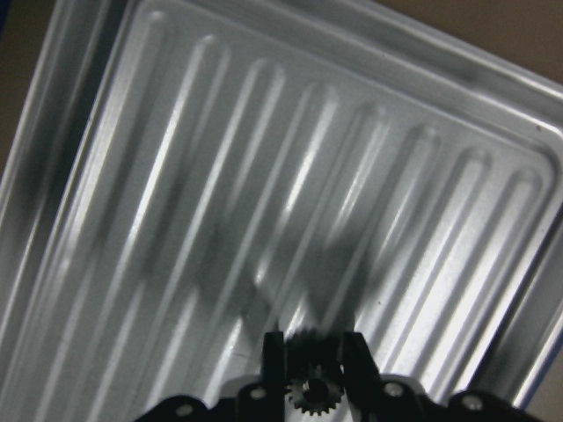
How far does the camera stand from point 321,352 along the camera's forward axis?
15.8 centimetres

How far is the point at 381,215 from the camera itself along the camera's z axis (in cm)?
15.2

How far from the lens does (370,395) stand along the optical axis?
4.39 inches

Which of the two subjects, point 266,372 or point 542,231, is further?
point 542,231

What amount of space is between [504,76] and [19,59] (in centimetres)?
17.1

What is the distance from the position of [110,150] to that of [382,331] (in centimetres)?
12.3

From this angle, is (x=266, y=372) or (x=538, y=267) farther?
(x=538, y=267)

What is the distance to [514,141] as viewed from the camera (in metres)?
0.147

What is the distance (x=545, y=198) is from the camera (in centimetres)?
15.0

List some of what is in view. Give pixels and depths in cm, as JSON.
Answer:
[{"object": "ribbed metal tray", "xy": [265, 176], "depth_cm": 15.0}]

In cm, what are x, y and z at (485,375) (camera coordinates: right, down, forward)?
(7.9, 6.5, 15.9)

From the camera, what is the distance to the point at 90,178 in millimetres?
151

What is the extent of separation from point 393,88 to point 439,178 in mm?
37

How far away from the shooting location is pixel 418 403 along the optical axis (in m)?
0.110

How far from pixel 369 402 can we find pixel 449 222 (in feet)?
0.242

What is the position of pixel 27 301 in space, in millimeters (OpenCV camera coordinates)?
(-99, 35, 159)

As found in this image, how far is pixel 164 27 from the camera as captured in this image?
14.3 cm
